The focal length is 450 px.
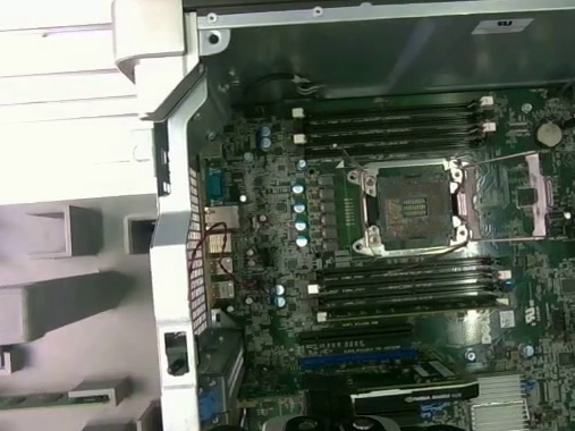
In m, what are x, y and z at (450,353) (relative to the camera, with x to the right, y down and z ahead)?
(0.130, 0.110, 0.351)

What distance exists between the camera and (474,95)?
0.360m

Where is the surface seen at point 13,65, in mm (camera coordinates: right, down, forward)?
(-233, -127, 385)

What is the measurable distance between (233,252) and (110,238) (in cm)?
10.9

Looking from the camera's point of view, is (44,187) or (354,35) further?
(44,187)

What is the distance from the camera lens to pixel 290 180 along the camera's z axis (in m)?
0.359

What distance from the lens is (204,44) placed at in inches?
8.44

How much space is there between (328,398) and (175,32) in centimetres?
17.3

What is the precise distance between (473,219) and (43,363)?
1.197ft

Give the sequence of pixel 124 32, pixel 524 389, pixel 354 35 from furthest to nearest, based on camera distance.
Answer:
pixel 524 389 → pixel 354 35 → pixel 124 32

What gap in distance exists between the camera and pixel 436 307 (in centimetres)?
35.1

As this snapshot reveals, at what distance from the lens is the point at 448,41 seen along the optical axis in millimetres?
267

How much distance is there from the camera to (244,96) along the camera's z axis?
1.119ft

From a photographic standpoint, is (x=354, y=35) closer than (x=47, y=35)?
Yes

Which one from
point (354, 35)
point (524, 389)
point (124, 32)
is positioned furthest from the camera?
point (524, 389)

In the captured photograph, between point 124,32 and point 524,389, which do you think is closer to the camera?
point 124,32

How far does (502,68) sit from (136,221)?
11.42 inches

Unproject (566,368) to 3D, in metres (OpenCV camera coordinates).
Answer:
(0.224, 0.123, 0.349)

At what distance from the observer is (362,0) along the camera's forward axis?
0.212 meters

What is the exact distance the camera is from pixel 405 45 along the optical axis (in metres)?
0.262

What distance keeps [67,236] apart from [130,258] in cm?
5.4

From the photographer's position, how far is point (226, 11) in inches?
8.37

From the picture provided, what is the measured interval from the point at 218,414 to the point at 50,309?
0.111 meters
